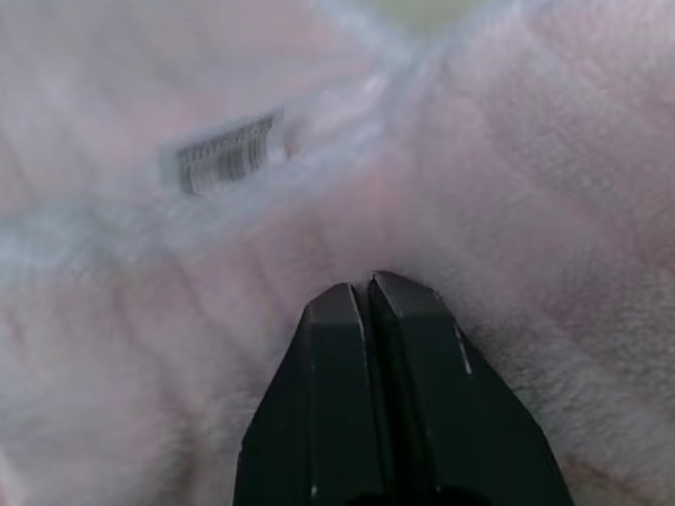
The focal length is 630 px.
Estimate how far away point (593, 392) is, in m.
0.076
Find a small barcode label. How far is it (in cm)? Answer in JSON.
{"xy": [226, 157], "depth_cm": 11.2}
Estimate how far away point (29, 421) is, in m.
0.086
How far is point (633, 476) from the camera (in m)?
0.071
